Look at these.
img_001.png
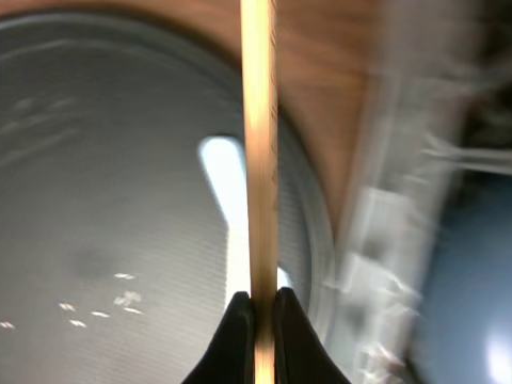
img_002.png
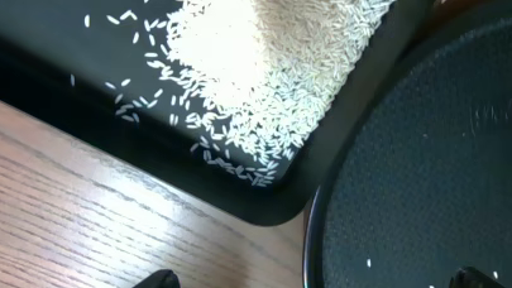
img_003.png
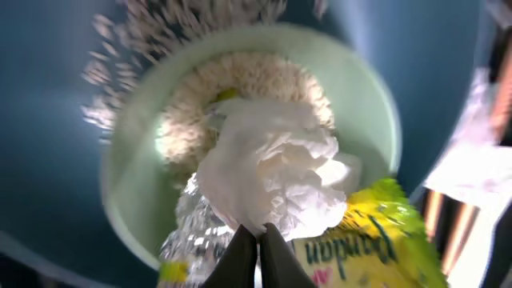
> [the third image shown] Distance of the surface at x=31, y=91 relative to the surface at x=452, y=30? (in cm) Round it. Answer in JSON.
{"answer_cm": 17}
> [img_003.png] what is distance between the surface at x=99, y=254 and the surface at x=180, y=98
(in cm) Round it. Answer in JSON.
{"answer_cm": 8}
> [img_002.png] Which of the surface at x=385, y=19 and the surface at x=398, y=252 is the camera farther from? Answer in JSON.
{"answer": "surface at x=398, y=252"}
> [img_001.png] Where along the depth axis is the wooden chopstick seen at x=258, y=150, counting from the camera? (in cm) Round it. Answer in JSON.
{"answer_cm": 8}
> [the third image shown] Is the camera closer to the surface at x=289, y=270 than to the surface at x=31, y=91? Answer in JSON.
{"answer": true}
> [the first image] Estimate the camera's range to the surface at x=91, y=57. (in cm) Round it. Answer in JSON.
{"answer_cm": 25}
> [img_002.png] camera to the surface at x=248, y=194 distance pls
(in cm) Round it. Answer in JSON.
{"answer_cm": 26}
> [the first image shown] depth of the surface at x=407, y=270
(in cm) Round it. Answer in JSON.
{"answer_cm": 25}
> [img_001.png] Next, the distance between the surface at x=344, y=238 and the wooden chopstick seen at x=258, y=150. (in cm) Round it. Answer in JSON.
{"answer_cm": 19}
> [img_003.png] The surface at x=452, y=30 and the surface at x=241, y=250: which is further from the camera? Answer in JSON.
{"answer": "surface at x=452, y=30"}
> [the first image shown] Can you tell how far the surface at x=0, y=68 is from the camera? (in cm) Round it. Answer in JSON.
{"answer_cm": 25}
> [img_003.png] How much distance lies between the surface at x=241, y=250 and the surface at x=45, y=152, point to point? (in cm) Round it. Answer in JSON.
{"answer_cm": 10}
